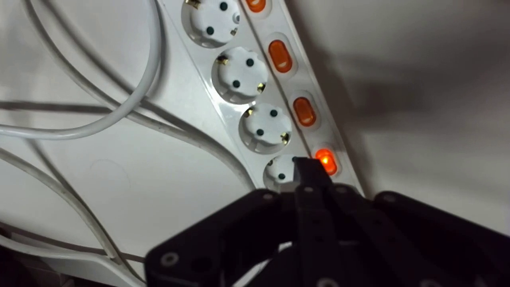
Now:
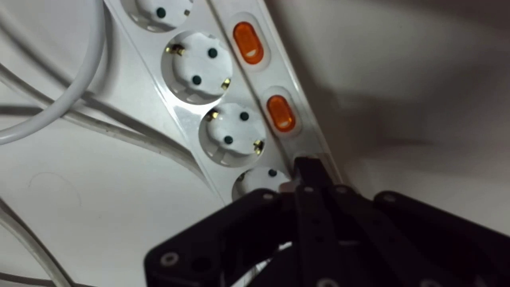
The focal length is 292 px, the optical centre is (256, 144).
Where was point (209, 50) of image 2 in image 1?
[247, 60]
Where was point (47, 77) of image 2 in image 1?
[111, 81]
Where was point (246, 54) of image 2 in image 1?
[278, 65]
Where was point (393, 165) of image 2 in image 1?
[396, 155]
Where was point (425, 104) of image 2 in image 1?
[423, 104]
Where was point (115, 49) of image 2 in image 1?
[167, 58]
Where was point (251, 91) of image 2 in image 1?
[281, 93]
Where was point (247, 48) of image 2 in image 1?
[279, 60]
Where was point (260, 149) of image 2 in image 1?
[287, 140]
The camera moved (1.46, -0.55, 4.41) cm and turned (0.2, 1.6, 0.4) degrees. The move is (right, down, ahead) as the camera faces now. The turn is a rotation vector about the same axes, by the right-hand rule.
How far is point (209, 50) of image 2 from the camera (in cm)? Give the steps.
Same point in image 1: (247, 60)
Lens distortion: small
Without the rotation = (247, 60) rotated by (-0.2, -1.6, -0.4) degrees = (238, 61)
Shift in x = 238 - 209 = 29 px
Pixels from centre = 238 - 256 = -18 px
Depth = (focal length * move right - pixels from centre * move ahead) / shift = (292 * 1.46 - (-18) * 4.41) / 29 = (426.32 - (-79.38)) / 29 = 505.7 / 29 = 17.4 cm
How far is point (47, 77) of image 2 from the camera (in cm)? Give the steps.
Same point in image 1: (111, 81)
Lens distortion: small
Without the rotation = (111, 81) rotated by (-0.2, -1.6, -0.4) degrees = (100, 82)
Shift in x = 100 - 47 = 53 px
Pixels from centre = 100 - 256 = -156 px
Depth = (focal length * move right - pixels from centre * move ahead) / shift = (292 * 1.46 - (-156) * 4.41) / 53 = (426.32 - (-687.96)) / 53 = 1114.28 / 53 = 21.0 cm
